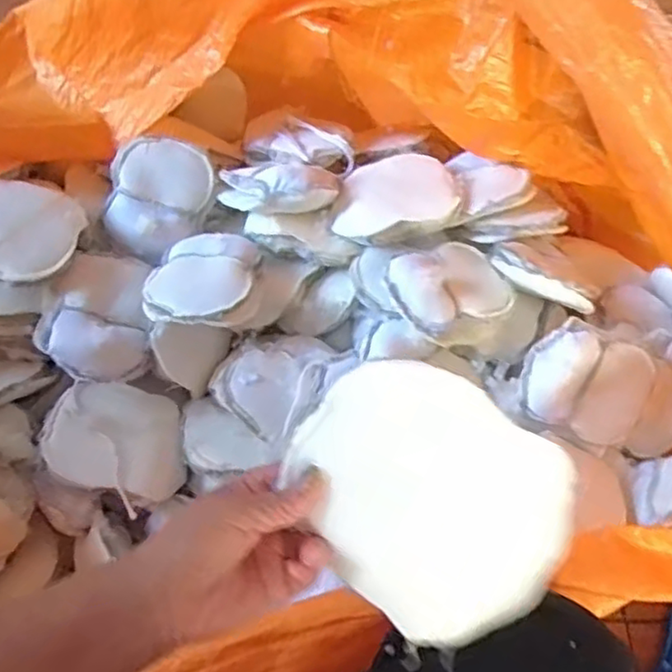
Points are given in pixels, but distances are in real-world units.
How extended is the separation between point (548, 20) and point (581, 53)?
0.04m

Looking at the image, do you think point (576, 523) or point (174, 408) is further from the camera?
point (174, 408)

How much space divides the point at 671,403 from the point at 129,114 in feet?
2.82

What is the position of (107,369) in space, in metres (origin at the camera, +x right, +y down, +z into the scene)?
(-0.279, 0.041, 0.805)

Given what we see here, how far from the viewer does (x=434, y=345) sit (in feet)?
2.71

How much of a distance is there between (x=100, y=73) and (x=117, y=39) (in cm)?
5.8

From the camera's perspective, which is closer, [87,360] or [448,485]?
[448,485]

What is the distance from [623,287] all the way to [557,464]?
657 mm

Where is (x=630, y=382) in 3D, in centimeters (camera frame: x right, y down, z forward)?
(37.4, 5.9, 83.9)

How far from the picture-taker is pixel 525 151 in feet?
3.08

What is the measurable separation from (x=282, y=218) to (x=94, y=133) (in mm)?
328

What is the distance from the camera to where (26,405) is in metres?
0.84

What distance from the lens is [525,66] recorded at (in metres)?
0.81

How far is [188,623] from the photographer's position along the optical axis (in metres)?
0.37

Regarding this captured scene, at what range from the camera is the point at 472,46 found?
0.81 m

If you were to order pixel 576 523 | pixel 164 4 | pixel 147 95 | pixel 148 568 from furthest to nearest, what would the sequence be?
1. pixel 147 95
2. pixel 164 4
3. pixel 576 523
4. pixel 148 568

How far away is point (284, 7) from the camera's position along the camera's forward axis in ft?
2.73

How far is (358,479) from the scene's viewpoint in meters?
0.40

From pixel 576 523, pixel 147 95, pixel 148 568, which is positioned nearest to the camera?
pixel 148 568

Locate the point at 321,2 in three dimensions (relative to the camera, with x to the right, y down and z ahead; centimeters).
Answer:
(-1.8, -41.3, 81.5)

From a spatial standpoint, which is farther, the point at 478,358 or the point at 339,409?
the point at 478,358

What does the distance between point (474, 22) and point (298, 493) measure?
0.65m

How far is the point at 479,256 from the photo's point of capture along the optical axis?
89.8 cm
